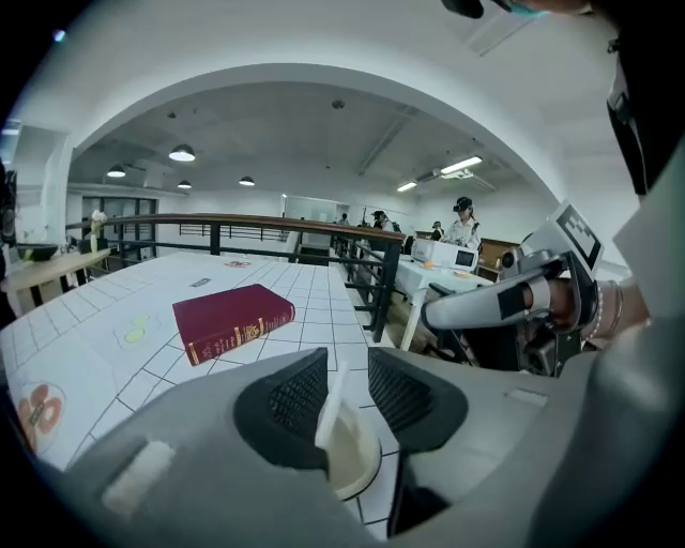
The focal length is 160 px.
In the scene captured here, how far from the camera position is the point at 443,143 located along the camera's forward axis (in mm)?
2966

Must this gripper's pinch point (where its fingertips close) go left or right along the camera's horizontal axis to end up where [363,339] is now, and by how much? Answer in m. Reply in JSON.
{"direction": "right", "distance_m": 0.030}

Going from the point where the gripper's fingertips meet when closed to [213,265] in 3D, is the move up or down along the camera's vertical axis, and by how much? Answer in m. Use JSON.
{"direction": "up", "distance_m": 0.071}

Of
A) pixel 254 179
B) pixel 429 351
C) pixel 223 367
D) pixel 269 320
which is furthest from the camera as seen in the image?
pixel 254 179

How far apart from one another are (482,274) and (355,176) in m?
5.242

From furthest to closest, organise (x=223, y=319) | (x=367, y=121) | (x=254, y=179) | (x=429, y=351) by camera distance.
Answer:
(x=254, y=179), (x=367, y=121), (x=429, y=351), (x=223, y=319)

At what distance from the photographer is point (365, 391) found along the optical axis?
20.6cm

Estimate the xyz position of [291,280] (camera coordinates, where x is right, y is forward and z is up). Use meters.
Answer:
(-0.209, 0.606, -0.043)

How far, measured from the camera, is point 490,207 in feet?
11.291

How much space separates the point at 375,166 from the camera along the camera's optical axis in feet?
16.156

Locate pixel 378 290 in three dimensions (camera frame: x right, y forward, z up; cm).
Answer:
(25.9, 126.7, -16.5)

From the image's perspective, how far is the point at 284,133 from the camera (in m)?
3.300

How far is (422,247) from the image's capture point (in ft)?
5.583

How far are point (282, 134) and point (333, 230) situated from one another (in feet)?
14.248

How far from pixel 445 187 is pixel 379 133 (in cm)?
346.8

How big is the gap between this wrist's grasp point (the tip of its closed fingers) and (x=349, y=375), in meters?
0.170

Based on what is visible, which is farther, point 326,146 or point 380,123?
point 326,146

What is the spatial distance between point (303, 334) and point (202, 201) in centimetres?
735.0

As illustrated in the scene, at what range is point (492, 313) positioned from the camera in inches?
3.64

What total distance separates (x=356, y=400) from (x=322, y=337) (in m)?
0.149

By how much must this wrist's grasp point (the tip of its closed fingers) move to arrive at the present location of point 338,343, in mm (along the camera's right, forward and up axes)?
(-22, 198, -93)

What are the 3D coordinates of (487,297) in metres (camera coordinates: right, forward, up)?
(0.103, 0.095, -0.020)

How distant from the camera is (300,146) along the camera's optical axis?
3.972m

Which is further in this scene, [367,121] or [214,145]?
[214,145]

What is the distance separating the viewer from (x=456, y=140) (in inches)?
105.91

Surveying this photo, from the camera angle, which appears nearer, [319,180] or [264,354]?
[264,354]

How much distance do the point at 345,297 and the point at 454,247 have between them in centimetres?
159.0
